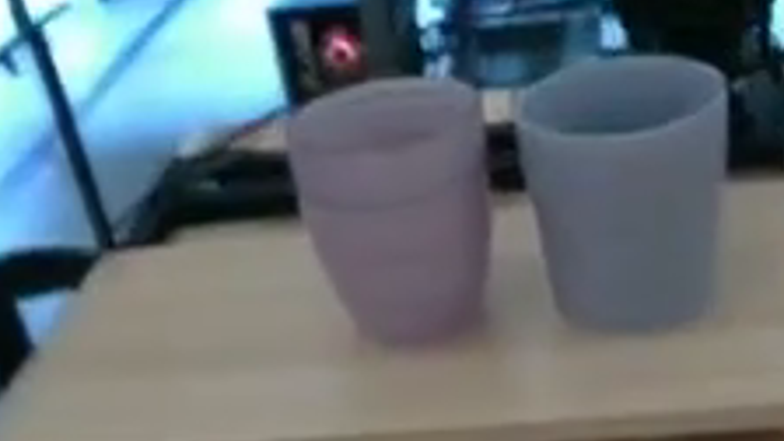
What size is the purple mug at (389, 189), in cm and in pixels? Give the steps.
Physical size ≈ 11.8 cm
Opposite edges: (383, 83), (398, 345)
Size in pixels = sqrt((398 - 383)^2 + (345 - 83)^2) = 262 px
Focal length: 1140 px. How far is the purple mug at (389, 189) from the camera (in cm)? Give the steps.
Distance = focal length * physical size / size in pixels = 1140 * 11.8 / 262 = 51.3 cm
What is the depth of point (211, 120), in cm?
314.9
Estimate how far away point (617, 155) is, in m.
0.443
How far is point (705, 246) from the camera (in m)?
0.482
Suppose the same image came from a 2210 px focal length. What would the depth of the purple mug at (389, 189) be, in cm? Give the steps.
Distance = focal length * physical size / size in pixels = 2210 * 11.8 / 262 = 99.5 cm
